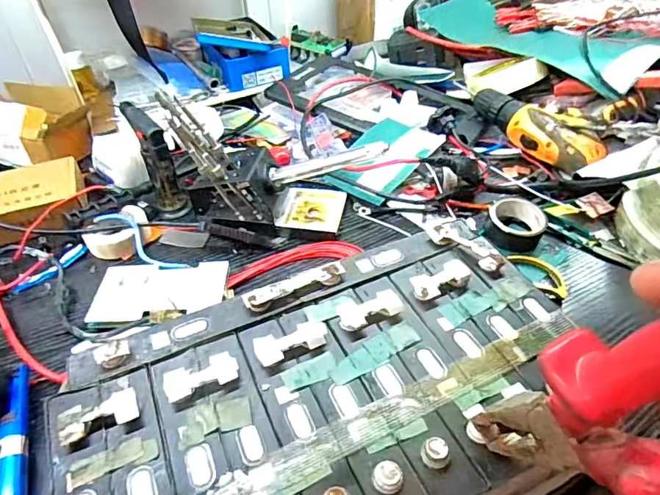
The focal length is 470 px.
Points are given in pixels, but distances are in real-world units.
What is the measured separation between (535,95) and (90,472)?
68.1 centimetres

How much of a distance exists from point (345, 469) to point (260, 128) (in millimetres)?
522

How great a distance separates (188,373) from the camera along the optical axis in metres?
0.281

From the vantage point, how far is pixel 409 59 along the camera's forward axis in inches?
30.78

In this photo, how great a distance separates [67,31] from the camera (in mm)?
656

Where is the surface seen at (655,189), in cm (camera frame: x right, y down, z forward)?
(31.7, -5.6, 45.9)

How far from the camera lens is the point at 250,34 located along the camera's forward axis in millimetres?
764

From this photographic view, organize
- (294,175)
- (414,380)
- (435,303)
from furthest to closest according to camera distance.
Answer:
(294,175), (435,303), (414,380)

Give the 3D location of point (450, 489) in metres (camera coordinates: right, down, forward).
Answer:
(0.060, 0.120, 0.233)

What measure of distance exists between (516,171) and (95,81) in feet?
1.944

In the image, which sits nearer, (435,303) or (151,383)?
(151,383)

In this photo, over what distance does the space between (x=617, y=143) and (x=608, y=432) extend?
0.518 metres

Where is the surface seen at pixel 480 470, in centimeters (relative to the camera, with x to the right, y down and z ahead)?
(7.7, 11.4, 23.9)

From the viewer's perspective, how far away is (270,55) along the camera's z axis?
694 millimetres

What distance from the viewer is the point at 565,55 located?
0.627 metres

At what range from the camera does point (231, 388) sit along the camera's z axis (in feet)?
0.909

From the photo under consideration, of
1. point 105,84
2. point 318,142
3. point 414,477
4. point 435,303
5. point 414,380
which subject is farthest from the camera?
point 105,84

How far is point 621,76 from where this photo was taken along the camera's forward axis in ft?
1.911

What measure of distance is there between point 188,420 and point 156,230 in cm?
31.3

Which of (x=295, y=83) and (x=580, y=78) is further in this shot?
(x=295, y=83)

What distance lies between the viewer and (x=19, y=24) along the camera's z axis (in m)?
0.679

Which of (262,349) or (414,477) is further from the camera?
(262,349)

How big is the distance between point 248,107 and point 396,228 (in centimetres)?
34.7
